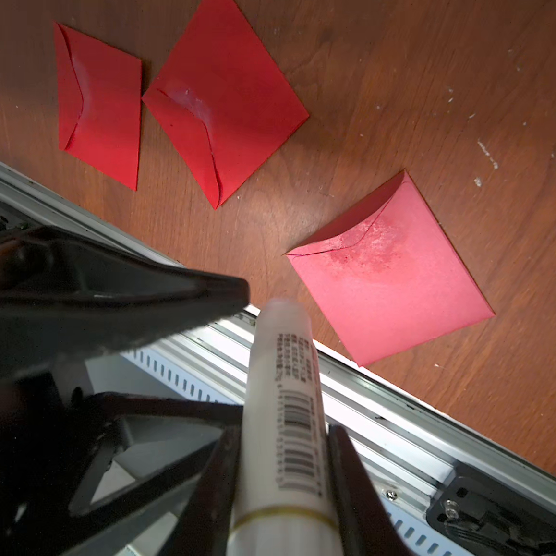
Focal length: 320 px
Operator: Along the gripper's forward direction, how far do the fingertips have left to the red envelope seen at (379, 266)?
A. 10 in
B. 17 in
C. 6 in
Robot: C.
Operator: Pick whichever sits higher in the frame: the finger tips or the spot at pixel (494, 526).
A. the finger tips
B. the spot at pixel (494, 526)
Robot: A.
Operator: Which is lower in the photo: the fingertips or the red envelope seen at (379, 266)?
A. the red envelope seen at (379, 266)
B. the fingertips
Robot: B.
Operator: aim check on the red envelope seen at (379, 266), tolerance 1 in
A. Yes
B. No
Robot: B.
